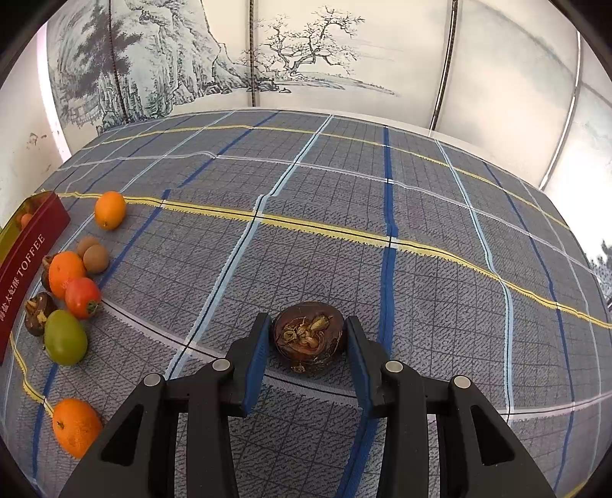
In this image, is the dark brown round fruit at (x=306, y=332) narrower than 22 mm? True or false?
false
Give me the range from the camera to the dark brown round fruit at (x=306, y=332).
It's about 10 cm away.
